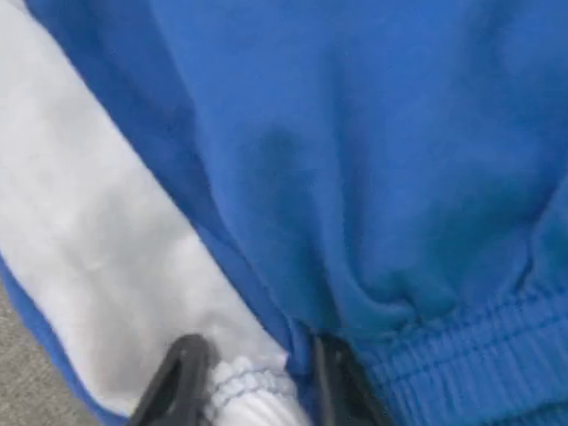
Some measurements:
### Depth of point (x=222, y=81) from the viewer in centimetres?
around 9.8 centimetres

### Distance of point (x=116, y=100) from the lens in centimetres?
around 10.6 centimetres

### What's the depth to point (x=203, y=372) in centimetres?
around 8.8 centimetres

### So how far away from us is point (x=448, y=220) in this picture in centimetres?
around 8.9 centimetres

### Work out how far point (x=382, y=138) is from the camera's viewpoint. Report lengths in centimetres.
around 9.4 centimetres

### Judging from the image, how far is point (x=116, y=100) from point (x=448, y=220) in centimetres?
around 6.5 centimetres

